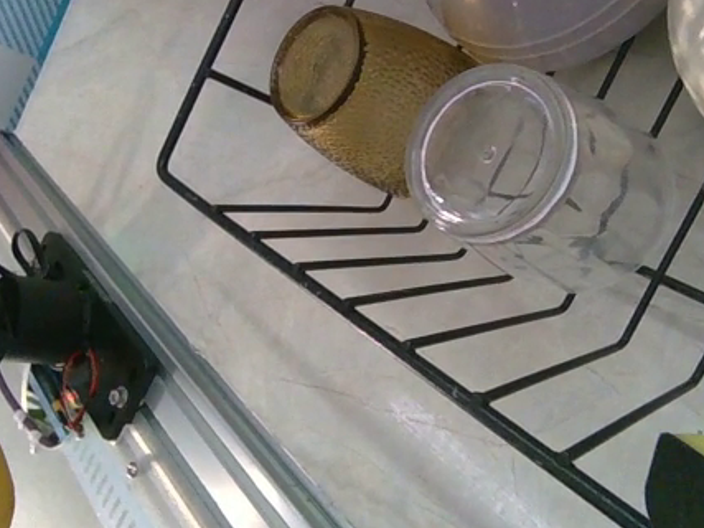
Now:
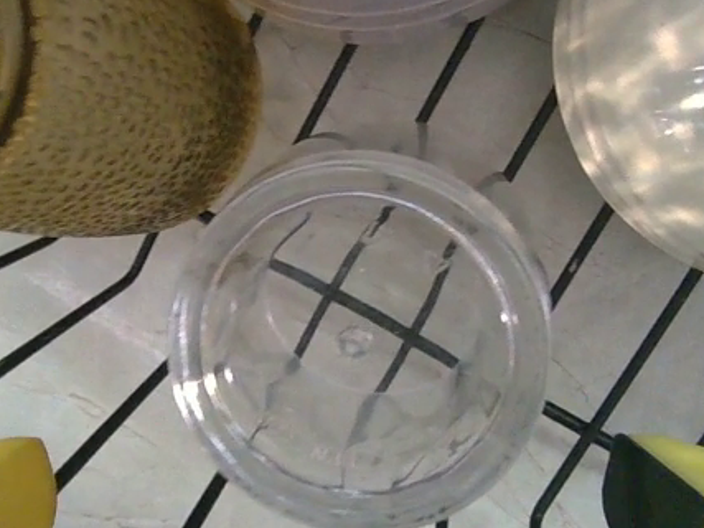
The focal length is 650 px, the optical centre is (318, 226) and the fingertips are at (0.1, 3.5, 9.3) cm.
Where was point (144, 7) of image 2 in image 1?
[417, 47]
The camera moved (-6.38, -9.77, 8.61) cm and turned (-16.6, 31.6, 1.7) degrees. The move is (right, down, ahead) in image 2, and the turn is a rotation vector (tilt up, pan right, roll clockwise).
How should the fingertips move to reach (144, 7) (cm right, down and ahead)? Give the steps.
In image 1: (417, 47)
Lens distortion: small
Without the rotation = (417, 47) rotated by (16.6, -31.6, -1.7) degrees = (17, -208)
Parallax in y = -208 - 7 = -215 px
Pixels from centre = -208 - 226 = -434 px
Depth = (focal length * move down - pixels from centre * move ahead) / parallax = (650 * (-9.77) - (-434) * 8.61) / (-215) = (-6350.5 - (-3736.74)) / (-215) = -2613.76 / (-215) = 12.2 cm
Right of the camera = (x - centre x) * depth / focal length = (144 - 318) * 12.2 / 650 = -3.3 cm
Down from the camera = (y - centre y) * depth / focal length = (7 - 226) * 12.2 / 650 = -4.1 cm
Offset = (right, down, depth) - fingertips = (-3.3, -4.1, 12.2) - (0.1, 3.5, 9.3) = (-3.4, -7.6, 2.9) cm
Would the fingertips close on that exact spot? no
